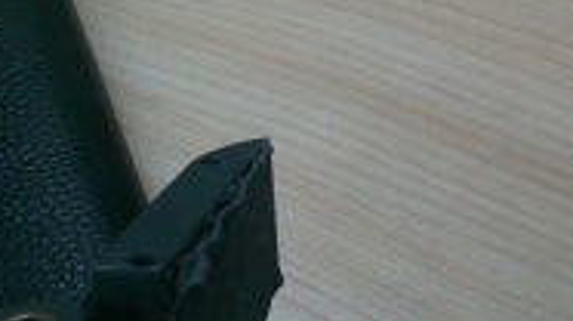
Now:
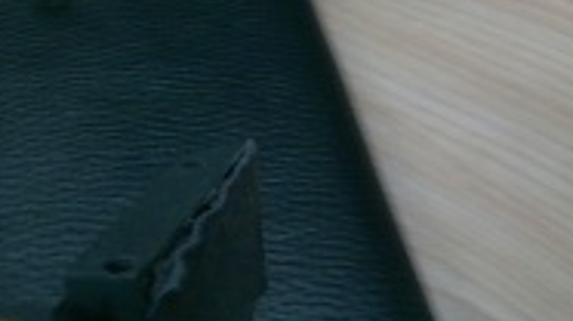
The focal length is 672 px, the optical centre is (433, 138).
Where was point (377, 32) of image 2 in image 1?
[149, 25]
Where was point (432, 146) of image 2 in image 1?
[202, 127]
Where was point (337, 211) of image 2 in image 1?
[81, 195]
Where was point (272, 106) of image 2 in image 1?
[18, 104]
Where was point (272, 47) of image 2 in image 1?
[20, 47]
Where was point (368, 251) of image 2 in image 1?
[112, 228]
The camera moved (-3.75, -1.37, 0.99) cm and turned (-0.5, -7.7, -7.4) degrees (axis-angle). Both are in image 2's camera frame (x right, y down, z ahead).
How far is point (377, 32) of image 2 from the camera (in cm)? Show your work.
In image 1: (149, 25)
Lens distortion: small
Without the rotation = (149, 25) rotated by (0.5, 7.7, 7.4) degrees = (266, -4)
Disparity in x = 266 - 377 = -111 px
Pixels from centre = 266 - 433 = -167 px
Depth = (focal length * move right - pixels from centre * move ahead) / disparity = (672 * (-3.75) - (-167) * 0.99) / (-111) = (-2520 - (-165.33)) / (-111) = -2354.67 / (-111) = 21.2 cm
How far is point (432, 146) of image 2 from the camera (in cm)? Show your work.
In image 1: (202, 127)
Lens distortion: small
Without the rotation = (202, 127) rotated by (0.5, 7.7, 7.4) degrees = (302, 99)
Disparity in x = 302 - 432 = -130 px
Pixels from centre = 302 - 433 = -131 px
Depth = (focal length * move right - pixels from centre * move ahead) / disparity = (672 * (-3.75) - (-131) * 0.99) / (-130) = (-2520 - (-129.69)) / (-130) = -2390.31 / (-130) = 18.4 cm
